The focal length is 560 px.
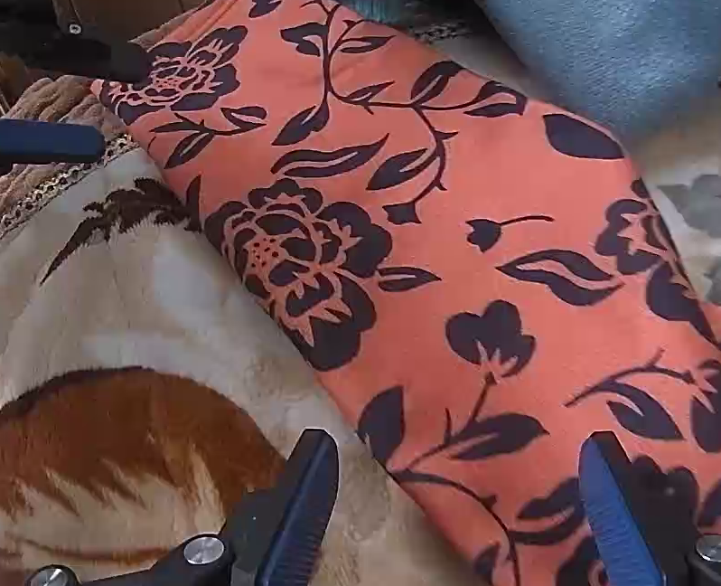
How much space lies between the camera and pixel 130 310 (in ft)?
0.58

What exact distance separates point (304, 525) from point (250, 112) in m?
0.17

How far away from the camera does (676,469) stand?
0.11m

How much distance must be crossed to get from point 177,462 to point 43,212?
0.13 metres

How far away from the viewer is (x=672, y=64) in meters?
0.18

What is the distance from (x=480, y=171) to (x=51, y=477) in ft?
0.56

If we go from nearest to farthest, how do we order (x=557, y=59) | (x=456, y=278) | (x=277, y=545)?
1. (x=277, y=545)
2. (x=456, y=278)
3. (x=557, y=59)

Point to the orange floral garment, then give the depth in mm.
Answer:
[444,255], 164 mm

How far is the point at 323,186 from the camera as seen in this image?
186 mm

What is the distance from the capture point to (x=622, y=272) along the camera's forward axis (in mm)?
145

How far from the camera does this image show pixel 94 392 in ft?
0.53

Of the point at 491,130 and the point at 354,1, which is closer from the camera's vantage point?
the point at 491,130

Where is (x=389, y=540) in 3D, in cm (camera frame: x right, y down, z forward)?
(0.6, 6.3, 13.2)

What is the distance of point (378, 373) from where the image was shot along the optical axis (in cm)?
14.8

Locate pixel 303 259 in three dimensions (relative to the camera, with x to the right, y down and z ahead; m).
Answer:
(-0.018, -0.010, 0.171)

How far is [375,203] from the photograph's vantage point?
0.18 metres

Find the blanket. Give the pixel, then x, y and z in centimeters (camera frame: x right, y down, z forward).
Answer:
[101,346], at (-8.7, 1.7, 17.0)

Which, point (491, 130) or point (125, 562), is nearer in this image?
point (125, 562)

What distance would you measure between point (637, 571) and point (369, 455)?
84mm
